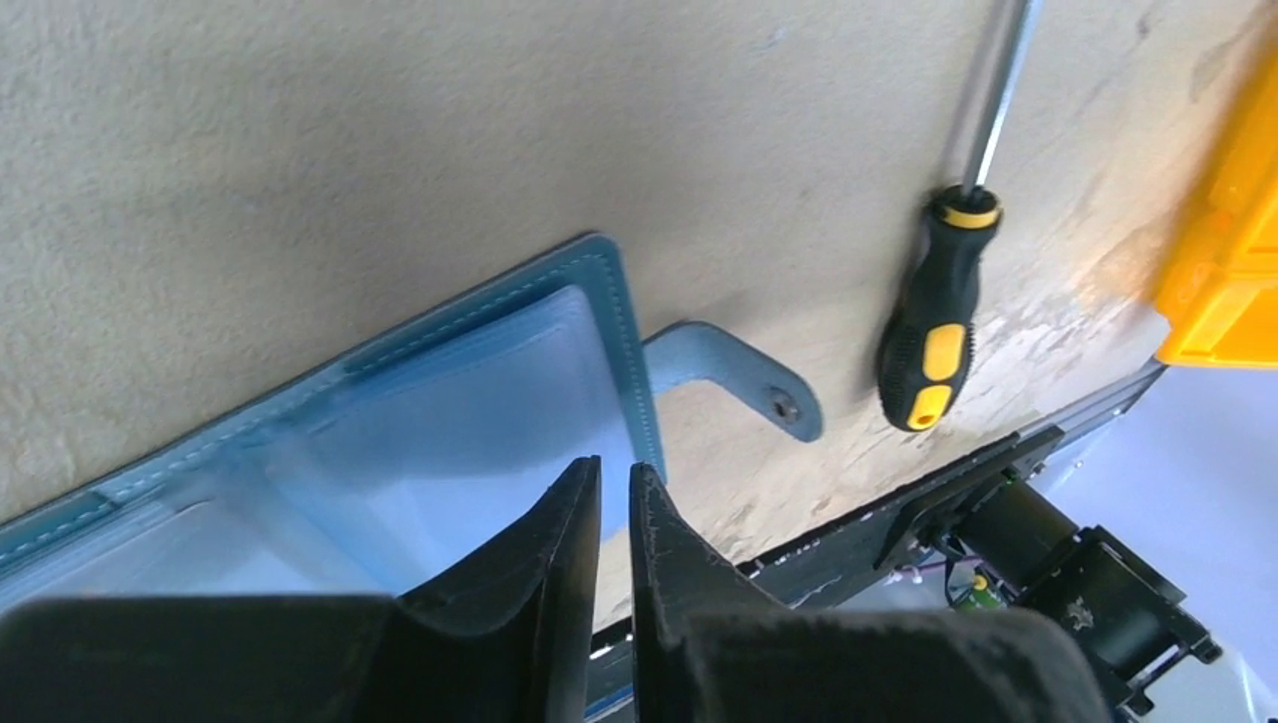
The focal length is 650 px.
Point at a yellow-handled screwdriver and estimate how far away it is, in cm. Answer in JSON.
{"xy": [924, 347], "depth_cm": 22.1}
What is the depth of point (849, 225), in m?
0.18
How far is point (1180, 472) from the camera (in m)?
0.62
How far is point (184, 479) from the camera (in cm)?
11.3
